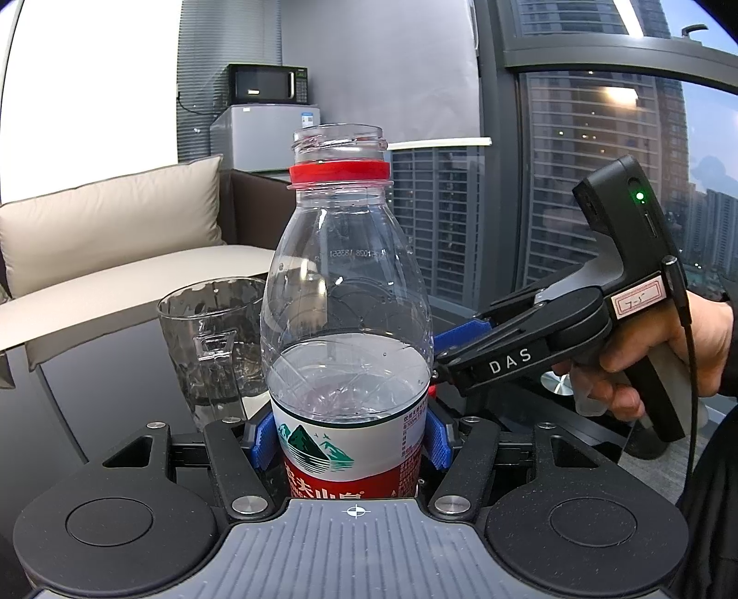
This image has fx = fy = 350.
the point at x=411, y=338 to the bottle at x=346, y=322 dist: 22 mm
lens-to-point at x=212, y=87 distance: 1514 mm
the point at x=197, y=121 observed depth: 1573 mm
